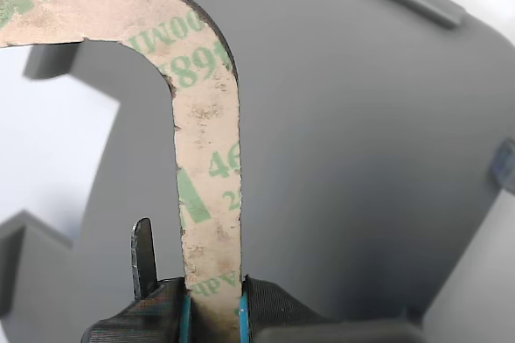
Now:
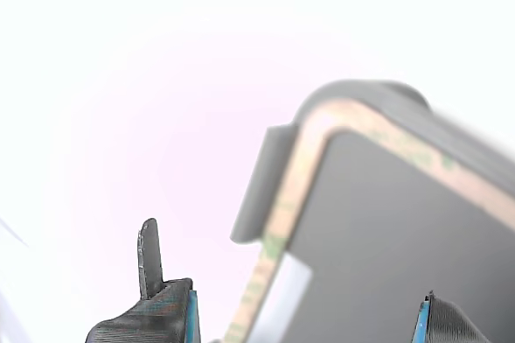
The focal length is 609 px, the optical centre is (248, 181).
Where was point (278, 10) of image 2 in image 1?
out of view
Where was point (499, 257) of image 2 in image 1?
[358, 83]
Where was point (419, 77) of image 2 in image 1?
out of view
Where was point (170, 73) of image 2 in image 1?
out of view
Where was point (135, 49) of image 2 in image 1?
out of view
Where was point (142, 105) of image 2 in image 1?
out of view
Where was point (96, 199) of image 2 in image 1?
out of view
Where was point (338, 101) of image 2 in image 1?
out of view
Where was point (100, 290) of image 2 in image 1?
out of view
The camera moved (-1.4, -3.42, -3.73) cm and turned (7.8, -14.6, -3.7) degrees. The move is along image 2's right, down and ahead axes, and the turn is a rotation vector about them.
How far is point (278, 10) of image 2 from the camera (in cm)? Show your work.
Match in image 1: out of view, so can't triangulate
Depth by eye ≈ 30.8 cm
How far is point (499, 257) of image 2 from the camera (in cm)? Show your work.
Match in image 1: (358, 83)
Lens distortion: too large to triangulate
Depth by eye ≈ 22.8 cm
